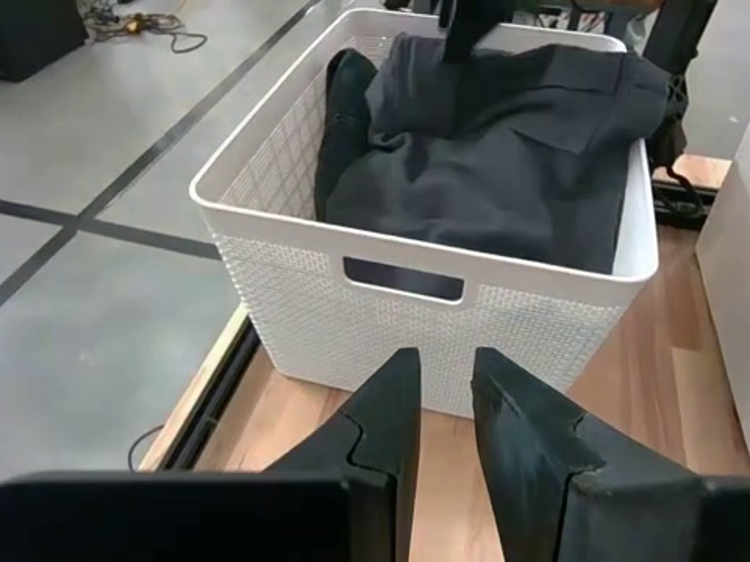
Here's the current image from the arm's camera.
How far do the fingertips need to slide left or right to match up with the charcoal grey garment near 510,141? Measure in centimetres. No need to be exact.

9 to the right

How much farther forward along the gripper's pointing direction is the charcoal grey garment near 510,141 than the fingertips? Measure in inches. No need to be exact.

15

